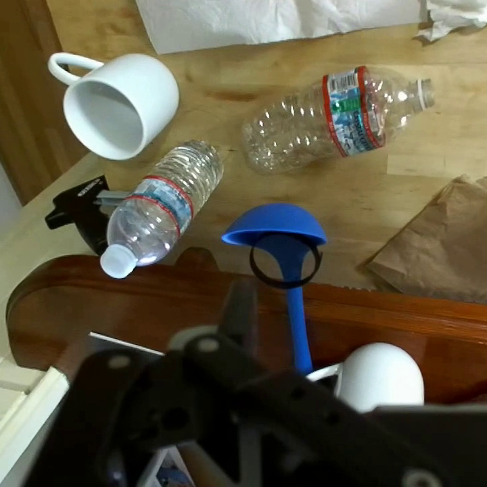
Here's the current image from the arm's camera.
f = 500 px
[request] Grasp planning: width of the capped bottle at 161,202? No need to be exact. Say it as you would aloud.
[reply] six centimetres
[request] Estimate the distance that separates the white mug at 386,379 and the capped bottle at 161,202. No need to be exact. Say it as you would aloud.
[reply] twenty-six centimetres
